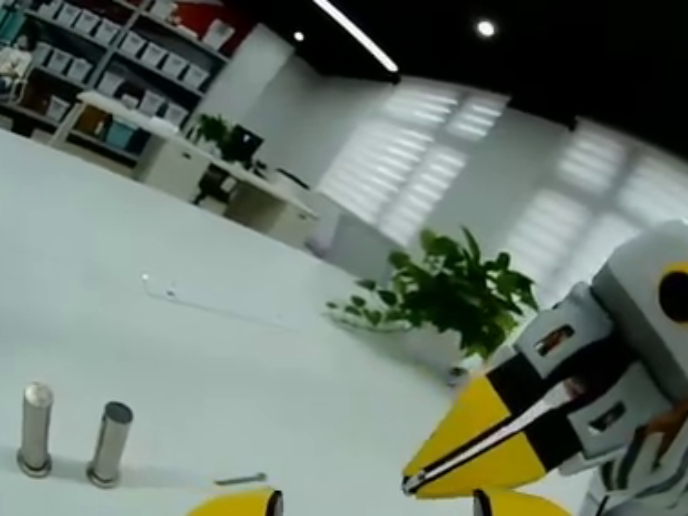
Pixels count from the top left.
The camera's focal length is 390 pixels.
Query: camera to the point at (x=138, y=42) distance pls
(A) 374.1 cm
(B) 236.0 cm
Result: A
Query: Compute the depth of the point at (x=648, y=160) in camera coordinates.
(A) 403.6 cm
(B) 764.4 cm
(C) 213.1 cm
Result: C
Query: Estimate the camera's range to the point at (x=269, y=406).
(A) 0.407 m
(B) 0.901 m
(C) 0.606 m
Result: A
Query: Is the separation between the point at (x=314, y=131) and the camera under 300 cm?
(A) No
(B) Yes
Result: A
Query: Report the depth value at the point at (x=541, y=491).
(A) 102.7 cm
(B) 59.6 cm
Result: B
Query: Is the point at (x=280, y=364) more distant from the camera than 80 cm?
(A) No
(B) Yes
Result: A
